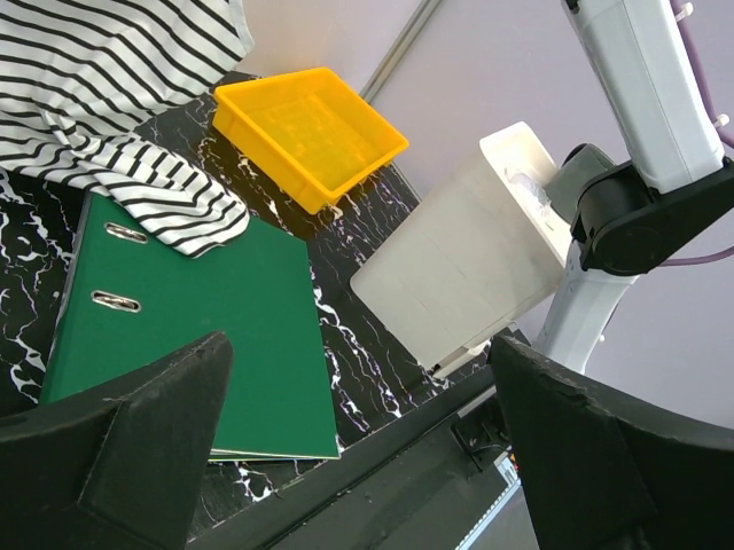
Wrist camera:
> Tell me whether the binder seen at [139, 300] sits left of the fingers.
yes
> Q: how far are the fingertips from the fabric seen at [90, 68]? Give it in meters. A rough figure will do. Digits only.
0.42
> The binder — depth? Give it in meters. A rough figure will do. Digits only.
0.40
